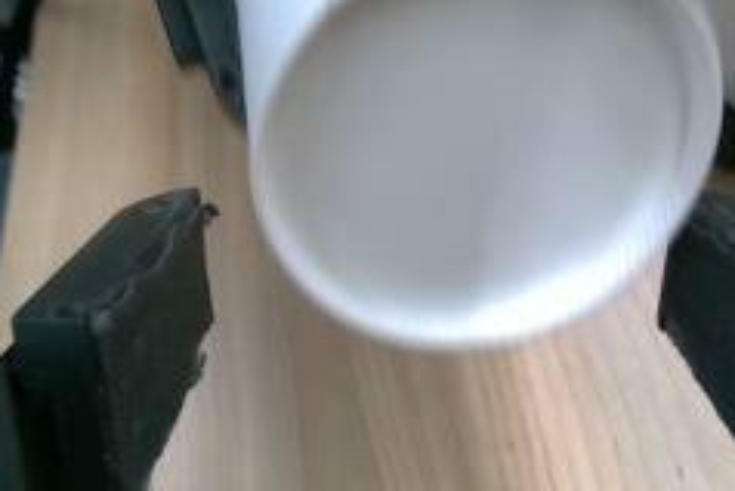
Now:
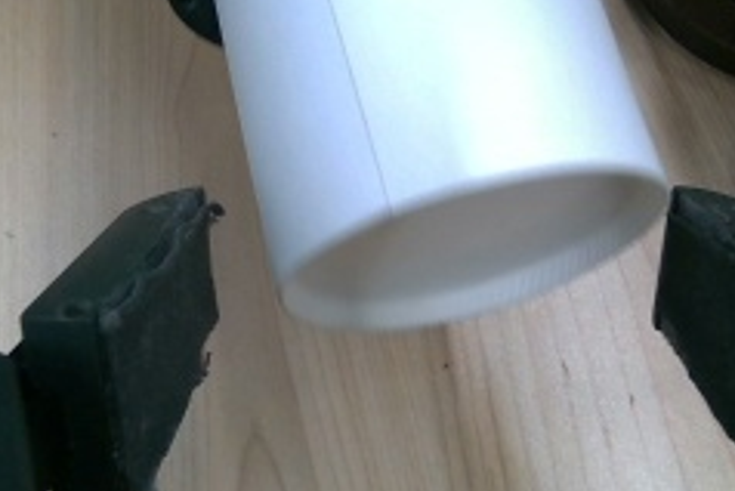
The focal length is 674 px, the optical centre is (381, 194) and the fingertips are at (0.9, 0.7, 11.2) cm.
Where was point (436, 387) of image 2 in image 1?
[502, 464]
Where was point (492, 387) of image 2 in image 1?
[551, 463]
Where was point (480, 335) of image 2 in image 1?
[537, 415]
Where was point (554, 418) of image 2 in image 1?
[609, 490]
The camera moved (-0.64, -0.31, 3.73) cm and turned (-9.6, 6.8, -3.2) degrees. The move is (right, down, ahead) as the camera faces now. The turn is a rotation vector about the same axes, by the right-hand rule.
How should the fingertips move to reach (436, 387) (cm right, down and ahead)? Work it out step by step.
Match in image 1: (502, 464)
Lens distortion: small
With the camera's turn undone = (502, 464) rotated by (9.6, -6.8, 3.2) degrees = (405, 341)
Shift in y = 341 − 387 = -46 px
Pixels from centre = 341 − 194 = 147 px
Depth = (focal length × move down − pixels from centre × move ahead) ÷ shift = (674 × (-0.31) − 147 × 3.73) ÷ (-46) = (-208.94 − 548.31) ÷ (-46) = -757.25 ÷ (-46) = 16.5 cm
Right of the camera = (x − centre x) × depth ÷ focal length = (436 − 381) × 16.5 ÷ 674 = 1.3 cm
Down from the camera = (y − centre y) × depth ÷ focal length = (387 − 194) × 16.5 ÷ 674 = 4.7 cm
Offset = (right, down, depth) − fingertips = (1.3, 4.7, 16.5) − (0.9, 0.7, 11.2) = (0.4, 4.0, 5.3) cm
Between the fingers? no
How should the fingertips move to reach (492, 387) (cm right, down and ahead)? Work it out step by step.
Match in image 1: (551, 463)
Lens distortion: small
With the camera's turn undone = (551, 463) rotated by (9.6, -6.8, 3.2) degrees = (451, 341)
Shift in y = 341 − 387 = -46 px
Pixels from centre = 341 − 194 = 147 px
Depth = (focal length × move down − pixels from centre × move ahead) ÷ shift = (674 × (-0.31) − 147 × 3.73) ÷ (-46) = (-208.94 − 548.31) ÷ (-46) = -757.25 ÷ (-46) = 16.5 cm
Right of the camera = (x − centre x) × depth ÷ focal length = (492 − 381) × 16.5 ÷ 674 = 2.7 cm
Down from the camera = (y − centre y) × depth ÷ focal length = (387 − 194) × 16.5 ÷ 674 = 4.7 cm
Offset = (right, down, depth) − fingertips = (2.7, 4.7, 16.5) − (0.9, 0.7, 11.2) = (1.8, 4.0, 5.3) cm
Between the fingers? no
